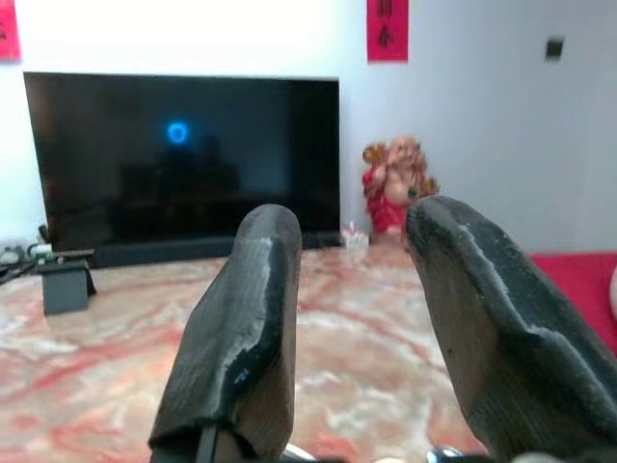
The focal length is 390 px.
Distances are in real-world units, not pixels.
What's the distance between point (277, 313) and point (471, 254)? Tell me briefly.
3.6 cm or so.

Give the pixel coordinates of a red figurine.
(393, 184)

